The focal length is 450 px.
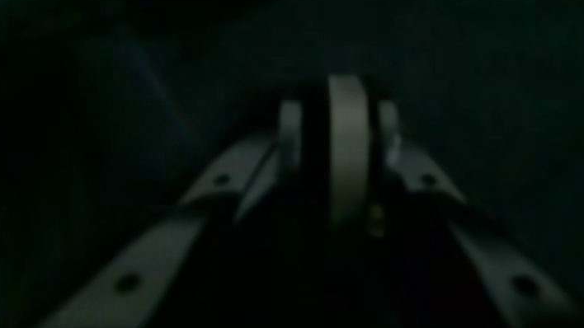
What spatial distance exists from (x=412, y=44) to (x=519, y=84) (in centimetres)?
3.6

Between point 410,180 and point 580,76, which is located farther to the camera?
point 580,76

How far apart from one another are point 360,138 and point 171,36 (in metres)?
0.070

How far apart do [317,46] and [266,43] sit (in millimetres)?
15

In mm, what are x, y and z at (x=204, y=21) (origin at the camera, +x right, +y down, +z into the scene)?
(-25, -42, 132)

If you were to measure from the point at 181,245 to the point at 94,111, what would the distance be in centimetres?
7.7

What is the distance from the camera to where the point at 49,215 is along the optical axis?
0.136m

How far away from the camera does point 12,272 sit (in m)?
0.134

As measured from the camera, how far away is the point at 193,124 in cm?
13.4

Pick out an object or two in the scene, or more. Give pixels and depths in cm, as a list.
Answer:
- t-shirt (539, 0): 12.5 cm

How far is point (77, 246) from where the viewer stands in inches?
5.35

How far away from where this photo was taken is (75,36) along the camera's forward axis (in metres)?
0.129

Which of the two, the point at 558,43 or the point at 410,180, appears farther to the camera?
the point at 558,43

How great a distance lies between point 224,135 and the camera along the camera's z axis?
0.443 feet

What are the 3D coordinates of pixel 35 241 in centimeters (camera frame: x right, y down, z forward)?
(-7.2, 2.2, 13.6)

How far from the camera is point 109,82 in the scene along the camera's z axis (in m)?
0.131

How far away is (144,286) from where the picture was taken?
0.212ft
